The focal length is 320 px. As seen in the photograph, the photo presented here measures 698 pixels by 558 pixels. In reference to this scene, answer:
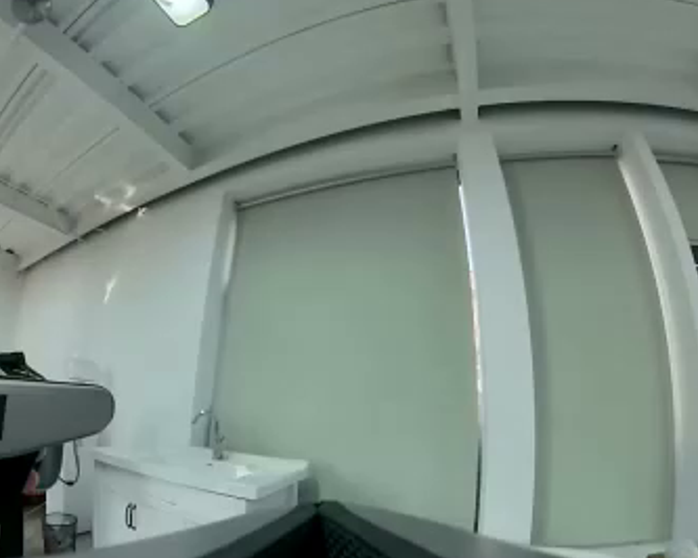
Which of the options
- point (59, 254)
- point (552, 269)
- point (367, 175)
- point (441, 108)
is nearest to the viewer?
point (552, 269)

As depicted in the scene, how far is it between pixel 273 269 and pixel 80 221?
2.508m

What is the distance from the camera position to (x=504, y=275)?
1.490 metres

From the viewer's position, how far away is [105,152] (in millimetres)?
2109

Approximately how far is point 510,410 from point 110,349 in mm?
2734

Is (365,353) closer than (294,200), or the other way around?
(365,353)

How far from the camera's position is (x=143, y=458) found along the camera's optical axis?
1.173m

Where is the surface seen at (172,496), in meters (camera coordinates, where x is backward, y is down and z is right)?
(-0.966, 0.854, -0.710)

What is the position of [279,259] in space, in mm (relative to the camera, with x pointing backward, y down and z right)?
(-2070, -138, -451)

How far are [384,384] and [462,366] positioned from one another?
1.330ft

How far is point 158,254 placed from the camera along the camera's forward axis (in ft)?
7.399

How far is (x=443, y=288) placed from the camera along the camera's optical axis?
5.552ft

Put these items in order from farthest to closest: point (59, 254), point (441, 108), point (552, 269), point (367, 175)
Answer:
1. point (59, 254)
2. point (367, 175)
3. point (441, 108)
4. point (552, 269)

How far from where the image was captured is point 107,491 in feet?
3.443

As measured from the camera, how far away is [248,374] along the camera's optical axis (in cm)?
180.2

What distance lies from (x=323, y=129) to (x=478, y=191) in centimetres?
101.0

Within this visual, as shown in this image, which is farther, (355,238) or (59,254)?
(59,254)

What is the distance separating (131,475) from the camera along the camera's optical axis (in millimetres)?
1049

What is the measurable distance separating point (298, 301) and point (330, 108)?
1.259 meters

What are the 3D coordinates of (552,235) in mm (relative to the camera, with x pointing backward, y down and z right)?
(-1642, -269, 1116)

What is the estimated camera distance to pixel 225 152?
2.167 metres

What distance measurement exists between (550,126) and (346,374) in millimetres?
1861

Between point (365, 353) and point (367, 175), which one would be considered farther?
point (367, 175)
